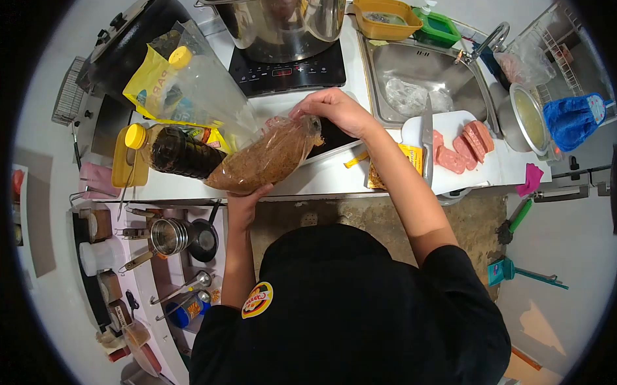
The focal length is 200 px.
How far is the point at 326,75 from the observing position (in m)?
0.474

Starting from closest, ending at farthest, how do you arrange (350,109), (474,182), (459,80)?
(350,109) < (474,182) < (459,80)

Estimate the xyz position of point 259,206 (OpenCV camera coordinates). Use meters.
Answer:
(-0.316, 0.091, 1.267)

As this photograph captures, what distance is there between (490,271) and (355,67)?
1.857m

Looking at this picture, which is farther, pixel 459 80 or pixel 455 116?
pixel 459 80

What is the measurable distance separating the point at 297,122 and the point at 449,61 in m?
0.643

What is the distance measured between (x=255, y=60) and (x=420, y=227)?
49.6 centimetres

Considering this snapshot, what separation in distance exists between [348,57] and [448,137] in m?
0.341

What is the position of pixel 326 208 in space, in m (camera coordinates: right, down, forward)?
(0.116, 0.102, 1.302)

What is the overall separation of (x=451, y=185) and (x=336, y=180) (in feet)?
0.957

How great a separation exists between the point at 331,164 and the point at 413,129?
215mm

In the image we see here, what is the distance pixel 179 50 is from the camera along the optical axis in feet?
0.605

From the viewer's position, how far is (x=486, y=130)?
1.146ft

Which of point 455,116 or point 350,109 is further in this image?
point 455,116

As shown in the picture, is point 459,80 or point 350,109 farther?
point 459,80

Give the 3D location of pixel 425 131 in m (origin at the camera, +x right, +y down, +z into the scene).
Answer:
(0.276, -0.142, 0.401)

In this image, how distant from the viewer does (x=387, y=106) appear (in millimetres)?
449

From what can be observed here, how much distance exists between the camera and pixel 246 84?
2.010ft

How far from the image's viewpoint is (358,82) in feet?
1.450

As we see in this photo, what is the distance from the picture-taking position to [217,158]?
0.379m

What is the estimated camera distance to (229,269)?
35.2 cm

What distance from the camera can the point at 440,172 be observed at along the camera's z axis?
40.4 cm

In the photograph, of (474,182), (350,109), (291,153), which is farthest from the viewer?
(474,182)
